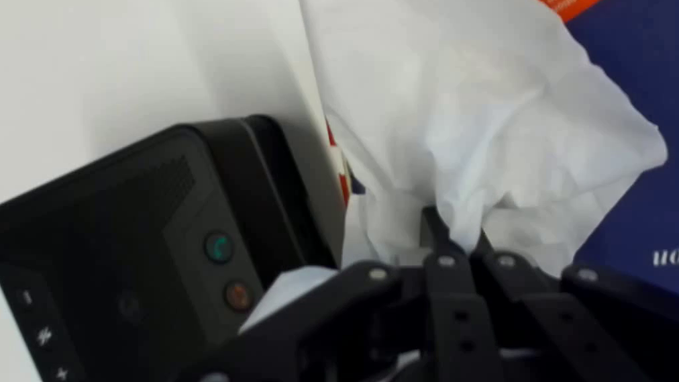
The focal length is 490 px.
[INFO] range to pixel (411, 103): 15.7 cm
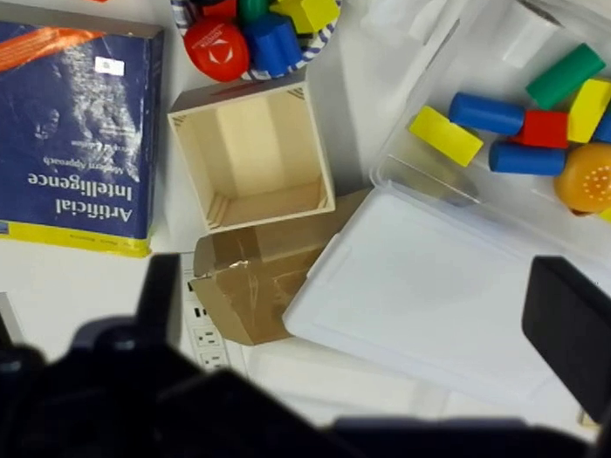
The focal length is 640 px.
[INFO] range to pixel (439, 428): 9.8 cm
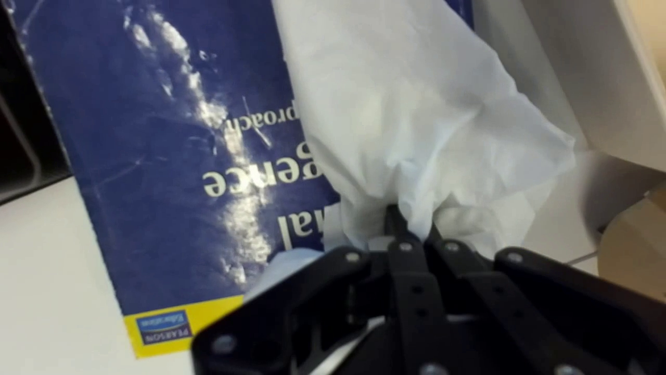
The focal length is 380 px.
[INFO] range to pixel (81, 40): 16.3 cm
